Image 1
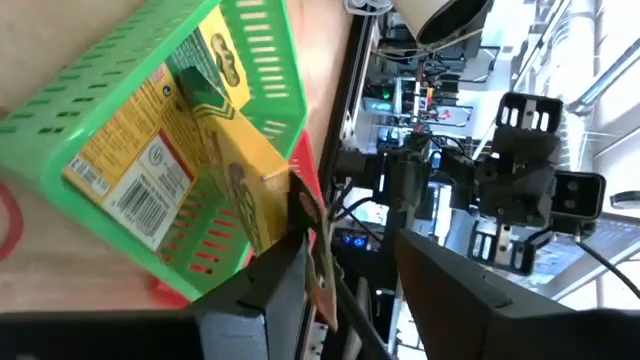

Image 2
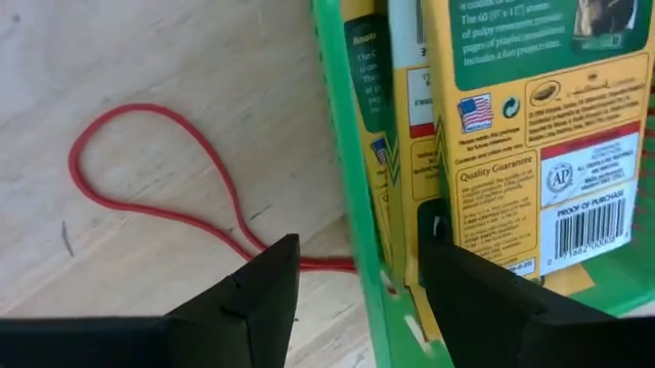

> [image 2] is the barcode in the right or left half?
right
